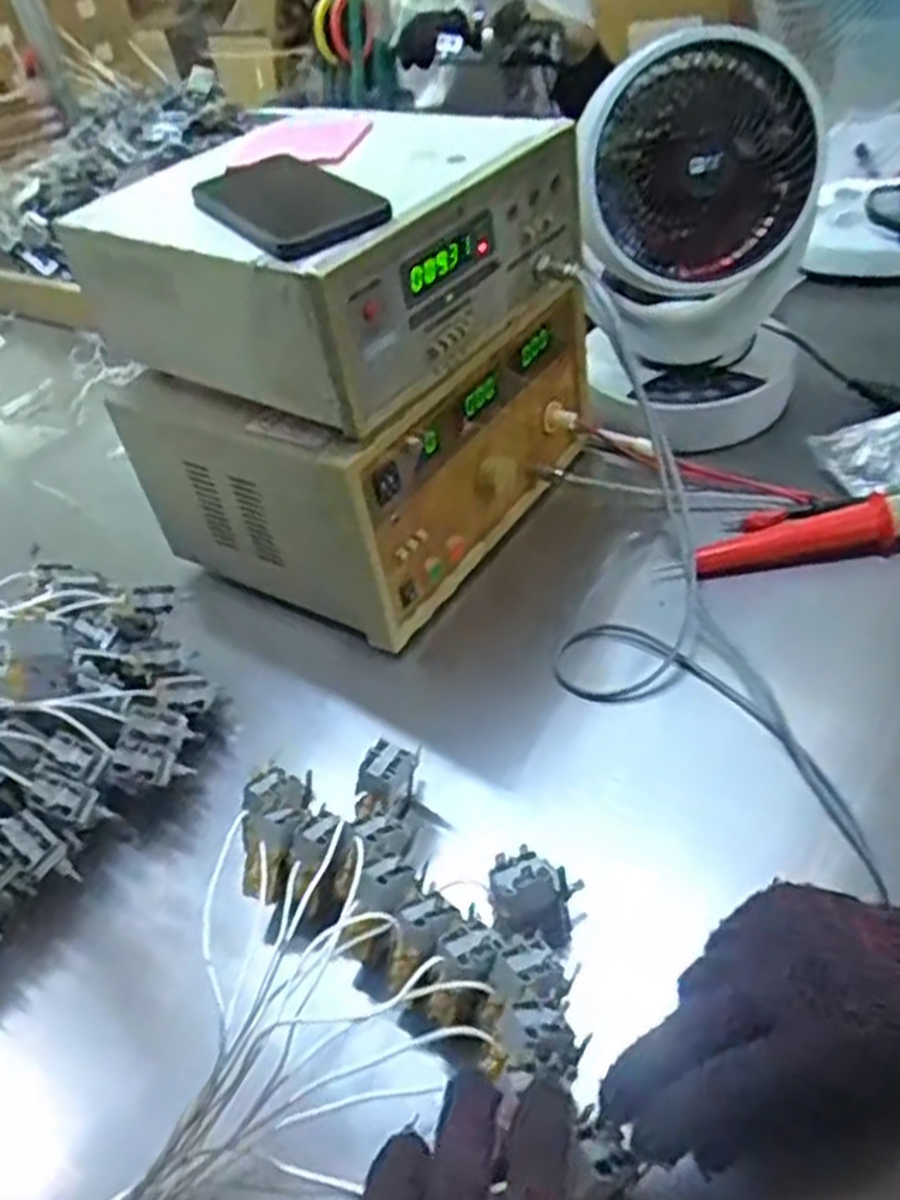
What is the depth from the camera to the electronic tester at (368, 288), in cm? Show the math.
Edge pixels: (97, 327), (579, 228)
Actual size parallel to the image plane ≈ 35.9 cm
Apparent size = √((579 − 97)² + (327 − 228)²) = 492 px
Focal length ≈ 910 px
Distance from the camera = focal length × actual size ÷ apparent size = 910 × 35.9 ÷ 492 = 66.4 cm
